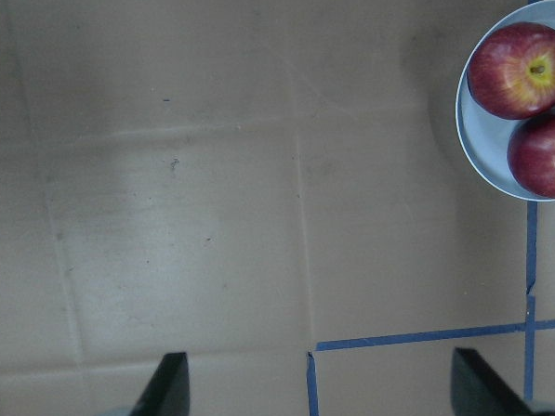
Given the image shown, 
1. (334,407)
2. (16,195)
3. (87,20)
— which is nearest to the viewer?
(87,20)

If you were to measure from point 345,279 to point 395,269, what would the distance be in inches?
2.08

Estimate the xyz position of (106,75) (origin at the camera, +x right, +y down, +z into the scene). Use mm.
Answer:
(-160, -124, 407)

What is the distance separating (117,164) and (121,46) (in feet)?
0.361

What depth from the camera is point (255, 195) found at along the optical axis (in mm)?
429

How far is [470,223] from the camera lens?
1.425 feet

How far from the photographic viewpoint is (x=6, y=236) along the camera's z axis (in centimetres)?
43.6

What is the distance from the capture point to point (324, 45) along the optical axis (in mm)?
401

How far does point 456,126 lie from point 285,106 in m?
0.167

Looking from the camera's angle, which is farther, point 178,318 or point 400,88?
point 178,318

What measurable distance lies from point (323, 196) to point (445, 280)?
0.157 metres

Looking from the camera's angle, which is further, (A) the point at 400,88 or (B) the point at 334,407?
(B) the point at 334,407

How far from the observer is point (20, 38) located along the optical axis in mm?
400

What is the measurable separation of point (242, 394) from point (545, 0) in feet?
1.586

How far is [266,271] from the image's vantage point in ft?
1.456

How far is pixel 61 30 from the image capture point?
0.398m

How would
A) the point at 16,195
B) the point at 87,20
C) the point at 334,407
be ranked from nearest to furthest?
the point at 87,20, the point at 16,195, the point at 334,407

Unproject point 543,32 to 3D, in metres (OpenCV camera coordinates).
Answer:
(0.210, -0.138, 0.334)

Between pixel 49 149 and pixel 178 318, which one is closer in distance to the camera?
pixel 49 149

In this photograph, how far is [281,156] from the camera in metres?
0.421

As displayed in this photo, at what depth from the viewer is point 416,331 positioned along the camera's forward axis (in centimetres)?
45.7

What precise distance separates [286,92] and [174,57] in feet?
0.360

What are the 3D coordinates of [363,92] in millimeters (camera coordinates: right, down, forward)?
(82, -110, 409)
